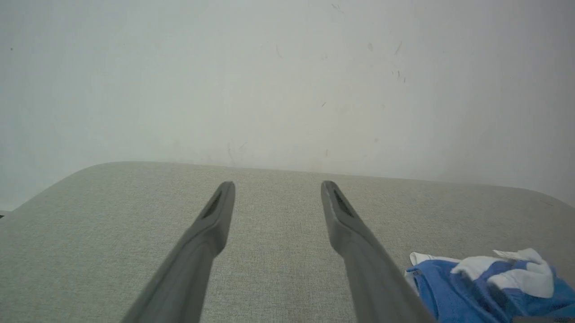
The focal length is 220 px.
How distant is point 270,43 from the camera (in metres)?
0.48

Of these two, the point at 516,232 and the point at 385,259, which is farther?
the point at 516,232

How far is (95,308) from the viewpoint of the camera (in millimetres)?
190

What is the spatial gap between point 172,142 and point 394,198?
1.834ft

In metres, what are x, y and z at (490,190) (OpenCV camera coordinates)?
(0.435, 0.042, 0.456)

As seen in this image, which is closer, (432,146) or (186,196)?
(186,196)

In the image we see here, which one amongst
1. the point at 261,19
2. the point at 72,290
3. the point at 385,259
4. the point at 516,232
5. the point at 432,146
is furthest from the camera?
the point at 432,146

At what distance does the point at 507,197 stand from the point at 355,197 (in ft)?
1.11

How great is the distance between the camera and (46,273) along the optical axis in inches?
8.47

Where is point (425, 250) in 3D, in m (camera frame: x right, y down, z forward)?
(0.173, 0.101, 0.271)

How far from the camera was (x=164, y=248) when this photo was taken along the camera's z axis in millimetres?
251

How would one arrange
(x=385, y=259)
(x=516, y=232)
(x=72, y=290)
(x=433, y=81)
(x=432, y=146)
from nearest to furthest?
(x=385, y=259) < (x=72, y=290) < (x=516, y=232) < (x=433, y=81) < (x=432, y=146)

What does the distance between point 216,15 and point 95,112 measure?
16.08 inches

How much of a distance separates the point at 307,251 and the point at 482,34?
0.60 meters

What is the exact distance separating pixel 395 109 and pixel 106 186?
0.63 metres

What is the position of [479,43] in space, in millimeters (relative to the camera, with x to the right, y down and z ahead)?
(428, -285, 470)

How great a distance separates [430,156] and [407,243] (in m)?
0.42

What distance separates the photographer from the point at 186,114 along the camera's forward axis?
0.56 m

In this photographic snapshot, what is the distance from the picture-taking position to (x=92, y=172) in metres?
0.42

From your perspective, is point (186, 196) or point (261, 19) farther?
point (261, 19)

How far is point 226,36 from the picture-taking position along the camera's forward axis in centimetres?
47.5

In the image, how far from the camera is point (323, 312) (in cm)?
20.2

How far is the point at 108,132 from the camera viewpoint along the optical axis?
587mm
